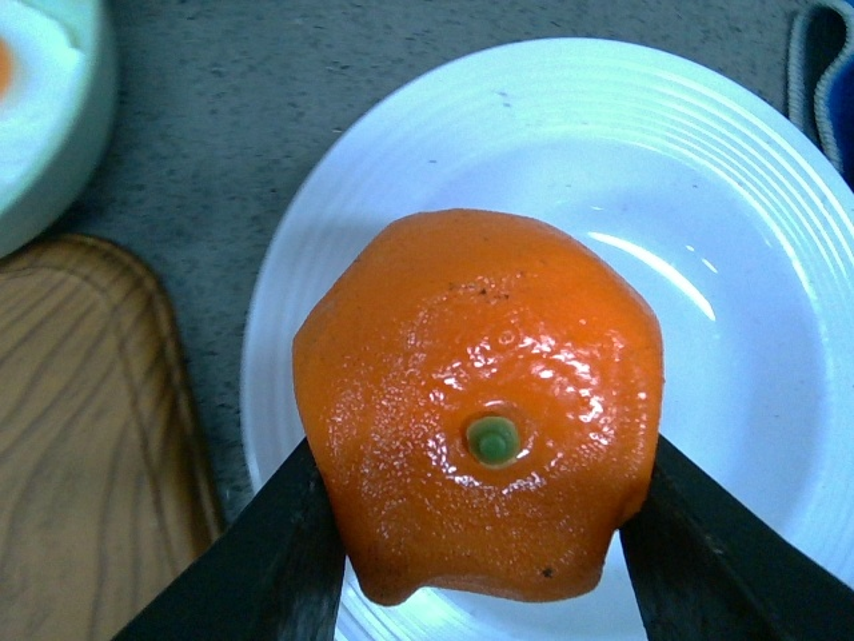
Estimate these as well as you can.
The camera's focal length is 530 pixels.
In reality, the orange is 5.4 centimeters wide.
